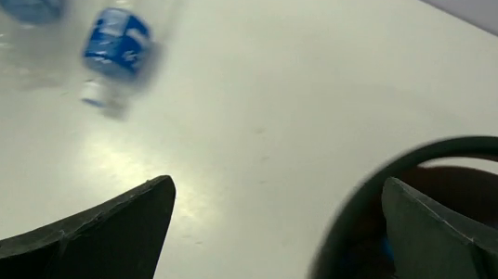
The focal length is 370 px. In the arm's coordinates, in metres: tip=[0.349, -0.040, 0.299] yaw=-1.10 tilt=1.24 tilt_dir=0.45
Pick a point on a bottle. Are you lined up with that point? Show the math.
Bottle: at (128, 26)
Where the gripper would land, going straight down: (267, 244)
Offset right in the picture ≈ -0.176 m
Offset up in the picture ≈ 0.247 m
Picture right, in the arm's axes = (cos(yaw), sin(yaw)) = (cos(-1.10), sin(-1.10)) = (0.454, -0.891)
Picture up, in the arm's axes = (-sin(yaw), cos(yaw)) = (0.891, 0.454)
Move = offset right × picture right + offset up × picture up = -0.176 × (0.454, -0.891) + 0.247 × (0.891, 0.454) = (0.140, 0.269) m
New position = tip + move = (0.349, -0.040) + (0.140, 0.269) = (0.489, 0.229) m
Length of the move = √(0.140² + 0.269²) = 0.303 m
Lined up (within 0.02 m)? 0.303 ≥ 0.02, so no
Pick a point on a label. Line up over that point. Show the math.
Label: at (118, 44)
Where the gripper would land, going straight down: (267, 244)
Offset right in the picture ≈ -0.184 m
Offset up in the picture ≈ 0.219 m
Picture right, in the arm's axes = (cos(yaw), sin(yaw)) = (cos(-1.10), sin(-1.10)) = (0.454, -0.891)
Picture up, in the arm's axes = (-sin(yaw), cos(yaw)) = (0.891, 0.454)
Move = offset right × picture right + offset up × picture up = -0.184 × (0.454, -0.891) + 0.219 × (0.891, 0.454) = (0.112, 0.263) m
New position = tip + move = (0.349, -0.040) + (0.112, 0.263) = (0.461, 0.223) m
Length of the move = √(0.112² + 0.263²) = 0.286 m
Already lined up (within 0.02 m)? 0.286 ≥ 0.02, so no
